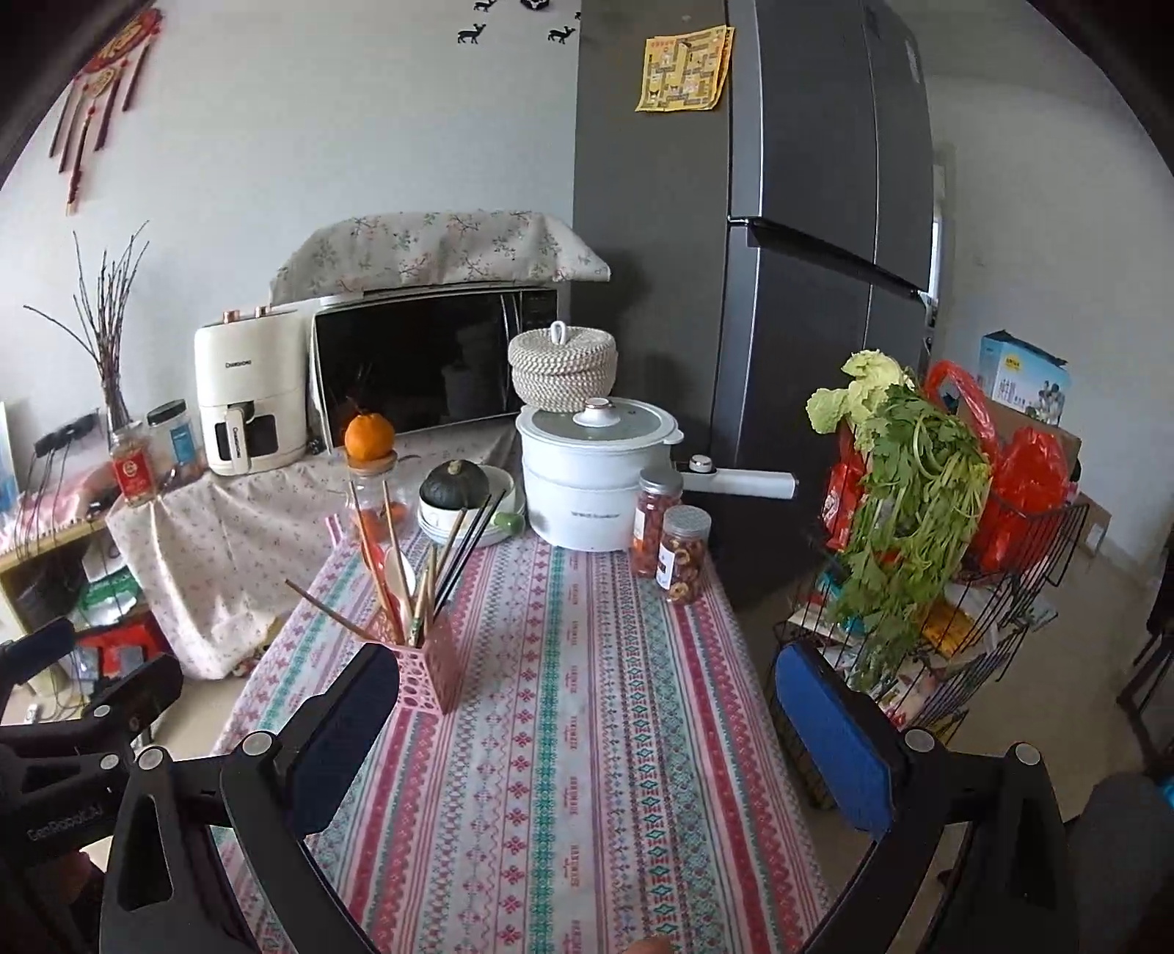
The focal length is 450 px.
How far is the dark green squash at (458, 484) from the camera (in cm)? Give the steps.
Actual span ≈ 10.4 cm
Edges: (421, 484), (489, 484)
Apparent span = 489 - 421 = 68 px
Distance = focal length · actual span / apparent span = 450 · 10.4 / 68 = 68.8 cm
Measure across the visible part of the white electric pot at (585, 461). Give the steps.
Actual span ≈ 21.9 cm
Edges: (595, 397), (613, 550)
Apparent span = √((613 - 595)² + (550 - 397)²) = 154 px
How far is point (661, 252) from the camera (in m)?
0.75
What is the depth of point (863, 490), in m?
0.48
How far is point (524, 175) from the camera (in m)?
0.87
